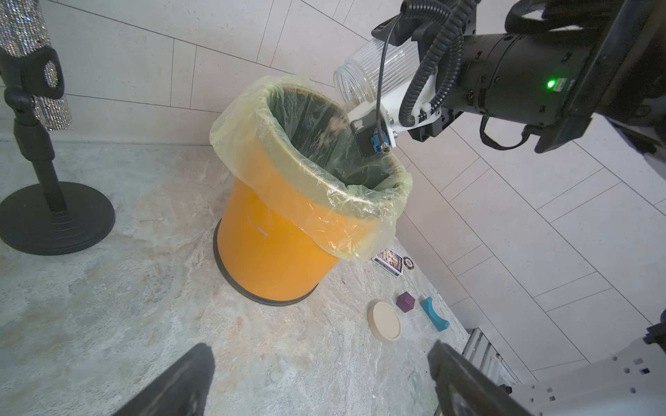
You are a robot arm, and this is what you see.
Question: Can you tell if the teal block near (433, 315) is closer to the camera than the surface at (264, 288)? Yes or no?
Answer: no

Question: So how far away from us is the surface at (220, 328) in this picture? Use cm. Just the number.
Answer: 34.8

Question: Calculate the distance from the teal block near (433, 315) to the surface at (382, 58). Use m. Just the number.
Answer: 0.578

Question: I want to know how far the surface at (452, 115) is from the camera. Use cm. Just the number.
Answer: 27.3

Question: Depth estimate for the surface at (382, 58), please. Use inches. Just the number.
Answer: 9.1

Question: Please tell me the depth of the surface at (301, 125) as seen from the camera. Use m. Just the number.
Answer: 0.386

